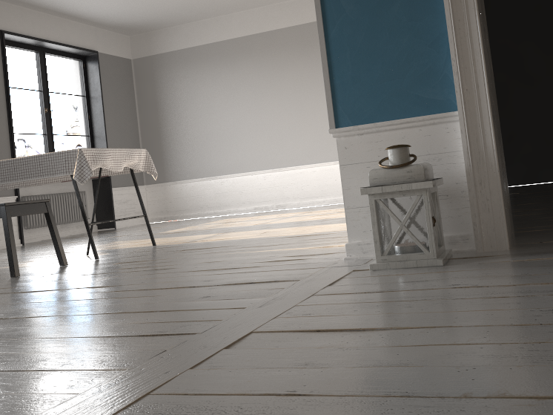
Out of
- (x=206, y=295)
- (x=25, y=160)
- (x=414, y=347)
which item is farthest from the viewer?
(x=25, y=160)

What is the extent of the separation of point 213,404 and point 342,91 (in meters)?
1.96

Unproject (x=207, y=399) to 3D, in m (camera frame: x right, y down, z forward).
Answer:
(-0.13, 0.35, 1.25)

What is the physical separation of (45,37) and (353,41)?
6.89 metres

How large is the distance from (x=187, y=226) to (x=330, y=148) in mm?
2445

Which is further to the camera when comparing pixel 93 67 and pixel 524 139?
pixel 93 67

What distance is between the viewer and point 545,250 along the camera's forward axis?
2542 millimetres

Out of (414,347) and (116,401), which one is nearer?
(116,401)

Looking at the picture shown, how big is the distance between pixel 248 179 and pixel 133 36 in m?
3.04

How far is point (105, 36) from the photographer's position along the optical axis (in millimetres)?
9858

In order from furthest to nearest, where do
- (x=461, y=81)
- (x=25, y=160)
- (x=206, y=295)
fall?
1. (x=25, y=160)
2. (x=461, y=81)
3. (x=206, y=295)

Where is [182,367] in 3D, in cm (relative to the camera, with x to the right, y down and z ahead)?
(-21, 35, 150)

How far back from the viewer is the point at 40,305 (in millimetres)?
2766

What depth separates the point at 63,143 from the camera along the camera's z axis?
2134 inches

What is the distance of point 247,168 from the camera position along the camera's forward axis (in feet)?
32.1

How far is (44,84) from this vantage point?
8894 mm

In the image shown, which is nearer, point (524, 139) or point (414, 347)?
point (414, 347)

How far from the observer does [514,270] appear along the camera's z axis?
86.1 inches

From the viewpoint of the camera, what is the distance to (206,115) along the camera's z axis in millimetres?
9986

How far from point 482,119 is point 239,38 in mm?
7462

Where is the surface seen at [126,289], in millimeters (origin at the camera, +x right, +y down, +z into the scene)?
(-651, 351, 2922)

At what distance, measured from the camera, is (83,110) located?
31.8 ft

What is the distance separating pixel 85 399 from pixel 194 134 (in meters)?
8.91
